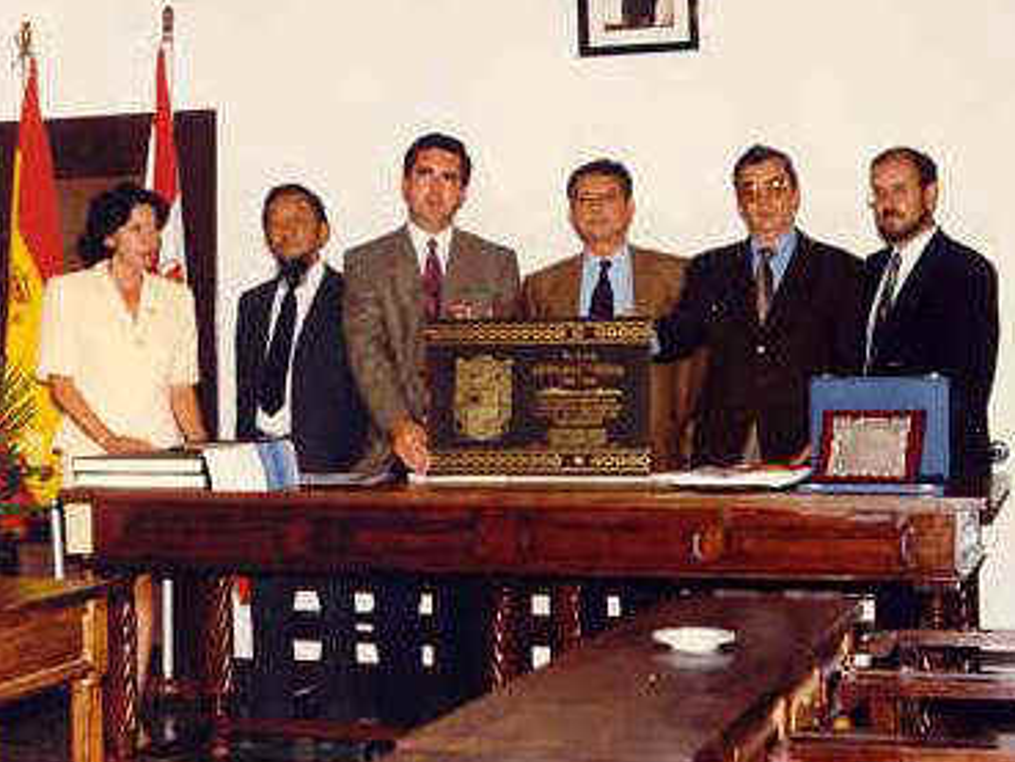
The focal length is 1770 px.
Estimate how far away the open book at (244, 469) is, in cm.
478.1
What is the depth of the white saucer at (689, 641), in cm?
290.6
